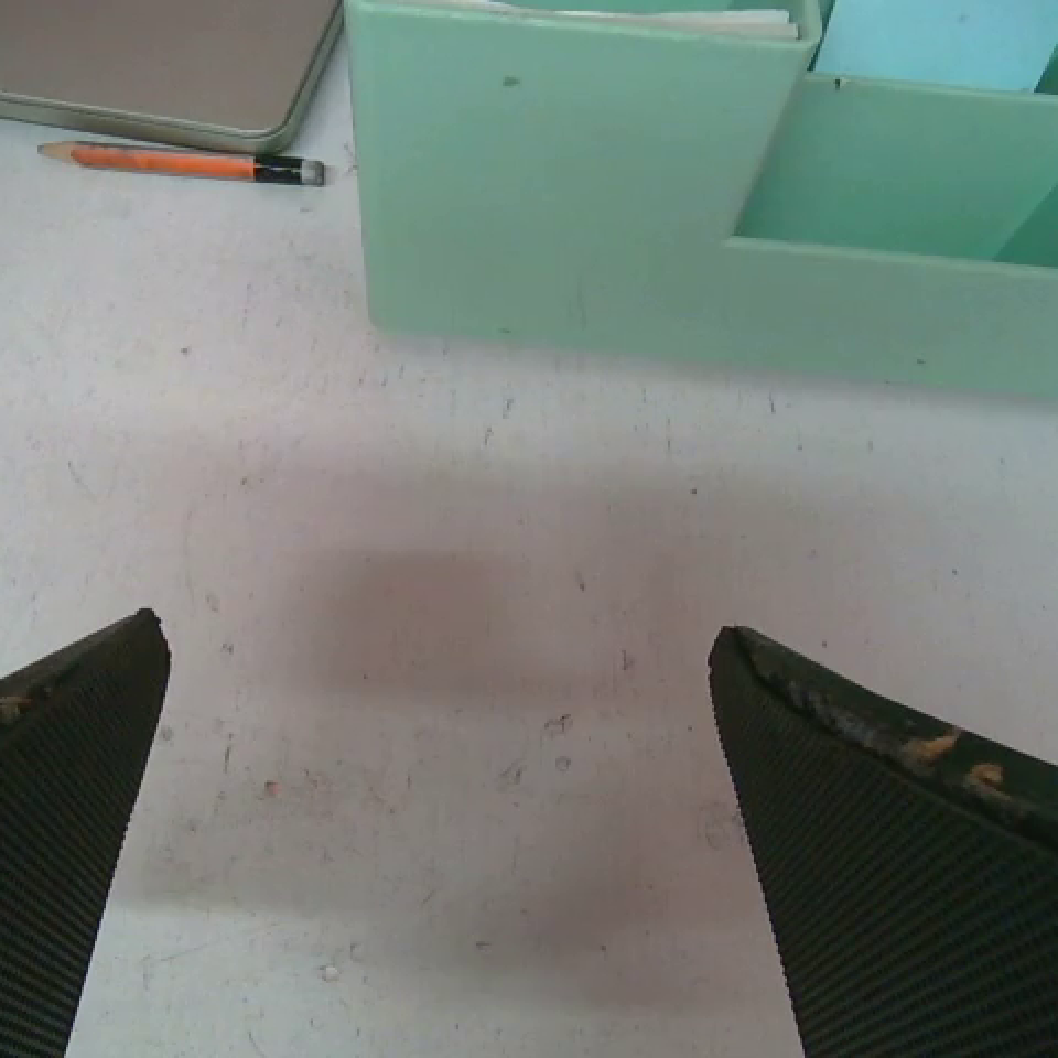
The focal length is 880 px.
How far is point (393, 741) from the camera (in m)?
0.188
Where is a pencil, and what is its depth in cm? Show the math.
Location: (175, 159)
Edges: (40, 153), (326, 173)
Span in pixels = sqrt((326 - 40)^2 + (173 - 153)^2) = 287 px
True span ≈ 8.6 cm
Depth = focal length * true span / span in pixels = 880 * 8.6 / 287 = 26.4 cm
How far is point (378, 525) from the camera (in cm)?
21.0
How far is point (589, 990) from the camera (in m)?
0.168
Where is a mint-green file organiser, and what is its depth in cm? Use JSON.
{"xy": [737, 199], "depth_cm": 18.1}
